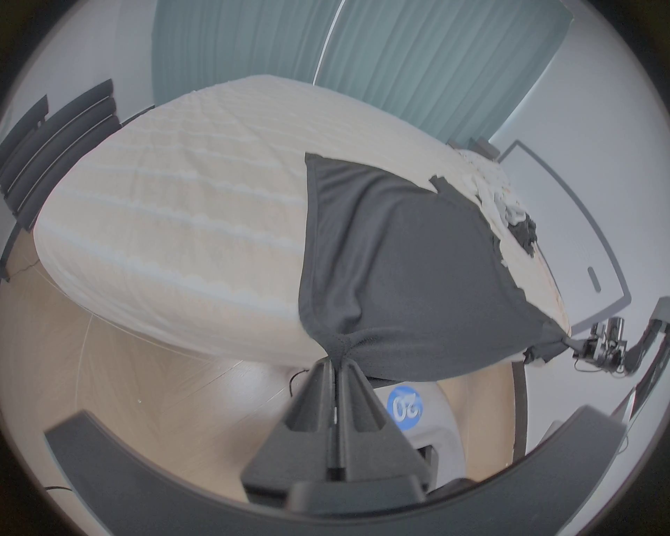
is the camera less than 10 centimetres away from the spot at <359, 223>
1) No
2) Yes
1
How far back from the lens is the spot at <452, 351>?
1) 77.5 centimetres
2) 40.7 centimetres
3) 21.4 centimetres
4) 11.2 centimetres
3
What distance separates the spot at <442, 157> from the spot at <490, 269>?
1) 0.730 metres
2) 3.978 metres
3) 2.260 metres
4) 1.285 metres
1
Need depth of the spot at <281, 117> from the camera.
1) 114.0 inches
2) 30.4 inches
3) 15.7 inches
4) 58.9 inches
3
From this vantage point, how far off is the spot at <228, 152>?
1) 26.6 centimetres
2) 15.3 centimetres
1
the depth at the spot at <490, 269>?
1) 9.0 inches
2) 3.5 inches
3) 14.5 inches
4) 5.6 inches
3
